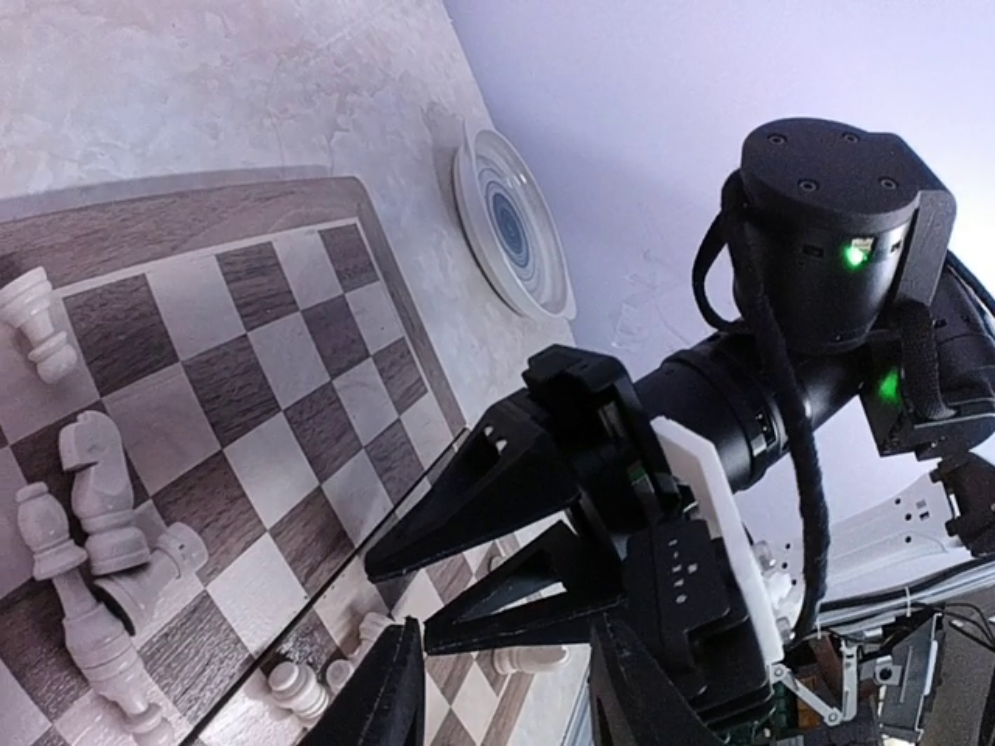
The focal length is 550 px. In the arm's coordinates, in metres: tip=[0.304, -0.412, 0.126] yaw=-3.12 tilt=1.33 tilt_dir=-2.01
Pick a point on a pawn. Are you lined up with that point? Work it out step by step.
Pawn: pixel (25, 299)
Spot straight below the gripper: (226, 644)
Offset right in the image: about -0.088 m
Offset up in the image: about 0.065 m
Image right, in the arm's axes = (cos(yaw), sin(yaw)) = (cos(-3.12), sin(-3.12)) = (-1.000, -0.022)
Image up, in the arm's axes = (-sin(yaw), cos(yaw)) = (0.022, -1.000)
Move = offset right * image right + offset up * image up = -0.088 * (-1.000, -0.022) + 0.065 * (0.022, -1.000) = (0.089, -0.063) m
Goal = tip + move = (0.304, -0.412) + (0.089, -0.063) = (0.393, -0.475) m
Length of the move = sqrt(0.089^2 + (-0.063)^2) = 0.109 m
Lined up (within 0.02 m)? 0.109 >= 0.02, so no
